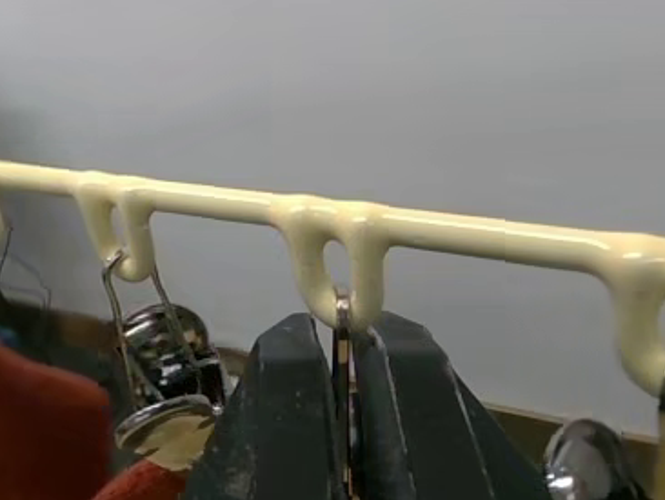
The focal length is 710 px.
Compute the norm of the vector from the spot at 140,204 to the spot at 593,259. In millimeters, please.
73
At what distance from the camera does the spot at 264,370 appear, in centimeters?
8.0
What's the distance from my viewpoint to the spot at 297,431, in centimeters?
7.1
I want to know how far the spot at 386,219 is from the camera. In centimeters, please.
9.9
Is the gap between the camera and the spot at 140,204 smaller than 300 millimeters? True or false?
true
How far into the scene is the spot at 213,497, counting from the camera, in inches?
2.6
